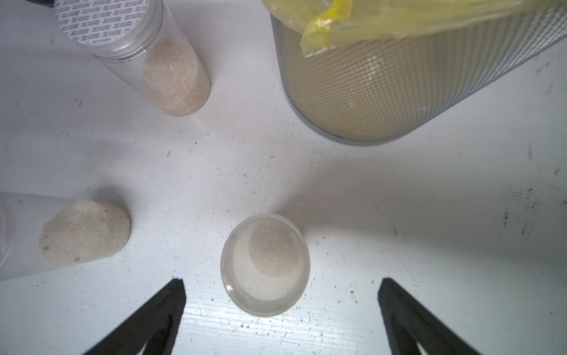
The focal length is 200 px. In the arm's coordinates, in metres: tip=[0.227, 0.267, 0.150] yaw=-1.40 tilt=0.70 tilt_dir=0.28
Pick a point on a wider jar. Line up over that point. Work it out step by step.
Wider jar: at (128, 32)
Going straight down, the gripper lands at: (294, 251)
Gap right in the picture ≈ -0.127 m
Gap up in the picture ≈ 0.166 m
Picture right, in the arm's axes = (cos(yaw), sin(yaw)) = (cos(-1.40), sin(-1.40)) = (0.170, -0.985)
Picture up, in the arm's axes = (-sin(yaw), cos(yaw)) = (0.985, 0.170)
Move = gap right * picture right + gap up * picture up = -0.127 * (0.170, -0.985) + 0.166 * (0.985, 0.170) = (0.142, 0.153) m
Target = tip + move = (0.227, 0.267) + (0.142, 0.153) = (0.369, 0.420) m
Length of the move = sqrt(0.142^2 + 0.153^2) = 0.209 m
Lined up before moving (within 0.02 m)? 0.209 >= 0.02, so no
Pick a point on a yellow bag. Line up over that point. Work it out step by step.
Yellow bag: at (333, 24)
Going straight down, the gripper lands at: (294, 251)
Gap right in the picture ≈ 0.024 m
Gap up in the picture ≈ 0.111 m
Picture right, in the arm's axes = (cos(yaw), sin(yaw)) = (cos(-1.40), sin(-1.40)) = (0.170, -0.985)
Picture up, in the arm's axes = (-sin(yaw), cos(yaw)) = (0.985, 0.170)
Move = gap right * picture right + gap up * picture up = 0.024 * (0.170, -0.985) + 0.111 * (0.985, 0.170) = (0.113, -0.005) m
Target = tip + move = (0.227, 0.267) + (0.113, -0.005) = (0.340, 0.262) m
Length of the move = sqrt(0.113^2 + (-0.005)^2) = 0.113 m
Lined up before moving (within 0.02 m)? 0.113 >= 0.02, so no
